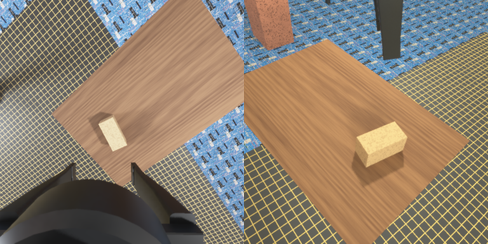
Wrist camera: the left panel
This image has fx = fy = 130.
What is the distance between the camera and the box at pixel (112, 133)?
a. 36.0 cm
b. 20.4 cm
a.
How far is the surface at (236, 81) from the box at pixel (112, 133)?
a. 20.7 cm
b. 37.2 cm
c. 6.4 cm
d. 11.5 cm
b.
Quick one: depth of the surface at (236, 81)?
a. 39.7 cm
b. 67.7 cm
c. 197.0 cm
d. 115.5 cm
a.
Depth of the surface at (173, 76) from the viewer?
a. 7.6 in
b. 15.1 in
b.
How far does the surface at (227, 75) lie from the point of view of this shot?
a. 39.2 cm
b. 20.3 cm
a.
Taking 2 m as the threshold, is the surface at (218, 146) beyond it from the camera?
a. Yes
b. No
b.
